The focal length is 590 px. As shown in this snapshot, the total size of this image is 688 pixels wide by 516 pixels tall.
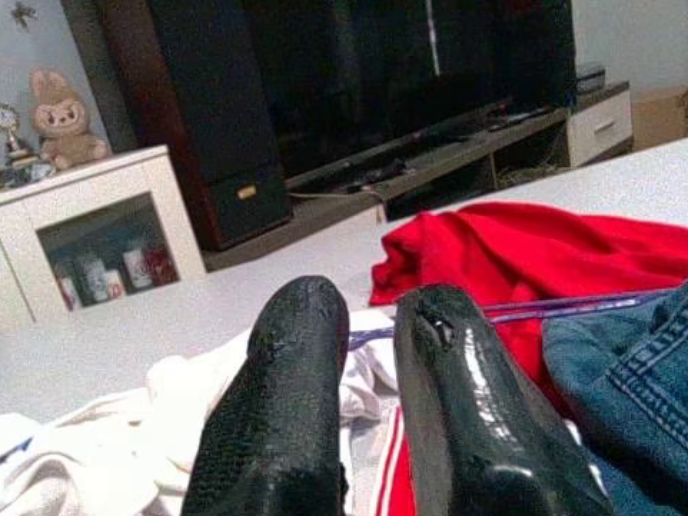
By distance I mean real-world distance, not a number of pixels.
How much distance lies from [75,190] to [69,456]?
91.8 centimetres

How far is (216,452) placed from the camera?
0.063 meters

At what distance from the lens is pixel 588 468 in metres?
0.065

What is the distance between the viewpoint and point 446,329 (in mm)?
79

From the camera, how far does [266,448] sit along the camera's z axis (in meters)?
0.060

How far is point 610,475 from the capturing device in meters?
0.274

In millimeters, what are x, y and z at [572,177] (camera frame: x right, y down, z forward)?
(344, -121, 897)

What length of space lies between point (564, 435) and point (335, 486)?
26 mm

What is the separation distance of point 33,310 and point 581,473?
1182 millimetres

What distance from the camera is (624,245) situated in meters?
0.558

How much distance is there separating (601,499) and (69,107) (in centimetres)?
150.6

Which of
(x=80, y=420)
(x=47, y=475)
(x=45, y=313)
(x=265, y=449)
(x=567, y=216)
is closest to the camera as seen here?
(x=265, y=449)

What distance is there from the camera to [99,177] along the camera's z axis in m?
1.139

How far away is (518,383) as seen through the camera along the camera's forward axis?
0.071 meters

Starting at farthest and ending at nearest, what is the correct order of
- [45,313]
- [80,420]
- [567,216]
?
[45,313], [567,216], [80,420]

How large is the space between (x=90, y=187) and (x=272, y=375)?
1178mm

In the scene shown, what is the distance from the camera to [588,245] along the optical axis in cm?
58.0

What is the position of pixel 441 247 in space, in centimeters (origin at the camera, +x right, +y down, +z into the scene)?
(9.4, -1.0, 57.3)

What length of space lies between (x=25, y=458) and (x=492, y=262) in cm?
41.0

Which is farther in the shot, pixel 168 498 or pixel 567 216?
pixel 567 216

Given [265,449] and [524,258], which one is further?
[524,258]

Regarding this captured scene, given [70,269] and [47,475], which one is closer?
[47,475]

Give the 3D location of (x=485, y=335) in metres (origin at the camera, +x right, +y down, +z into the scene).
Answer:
(0.018, 0.010, 0.078)
